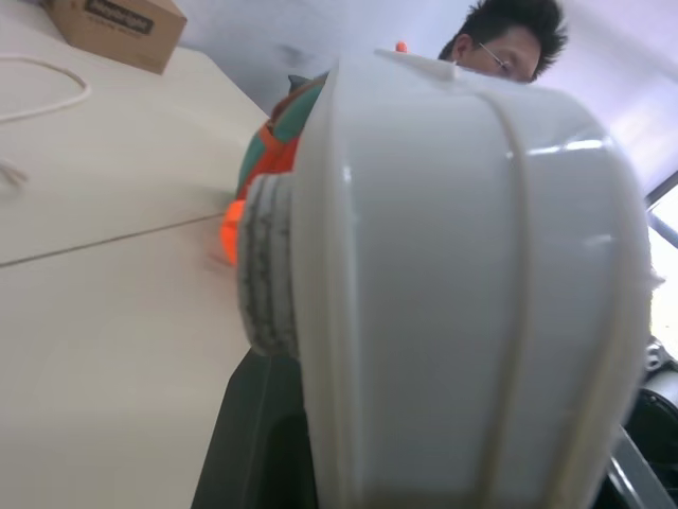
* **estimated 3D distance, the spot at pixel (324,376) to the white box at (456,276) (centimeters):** 2
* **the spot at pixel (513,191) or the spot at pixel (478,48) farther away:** spot at pixel (478,48)
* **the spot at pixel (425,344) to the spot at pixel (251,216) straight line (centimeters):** 3
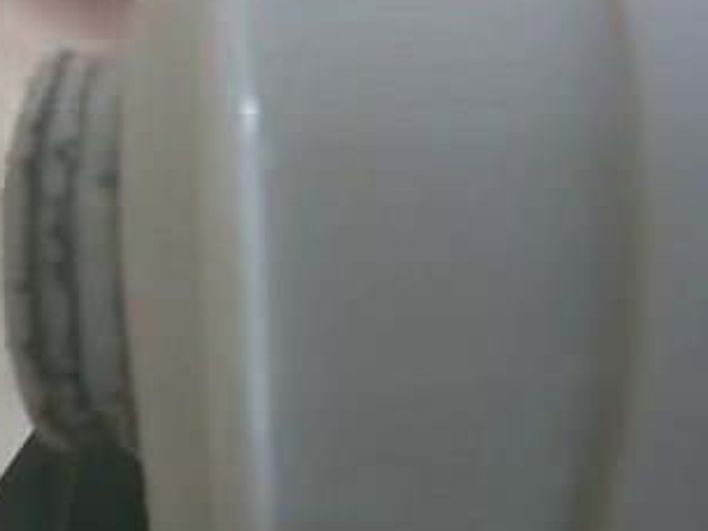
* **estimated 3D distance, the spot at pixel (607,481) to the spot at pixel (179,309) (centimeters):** 3
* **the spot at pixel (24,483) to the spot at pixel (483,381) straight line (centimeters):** 3
